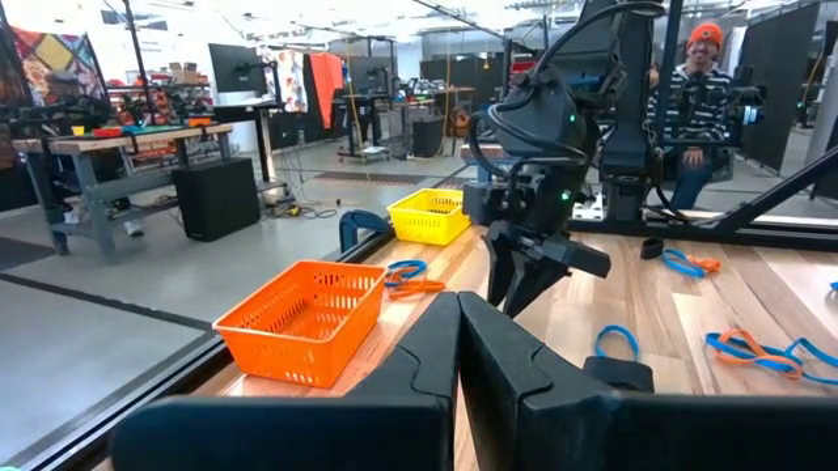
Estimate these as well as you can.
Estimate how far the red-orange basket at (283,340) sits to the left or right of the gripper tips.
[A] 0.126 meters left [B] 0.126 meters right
[A]
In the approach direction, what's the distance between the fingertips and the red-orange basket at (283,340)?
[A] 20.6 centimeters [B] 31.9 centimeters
[A]
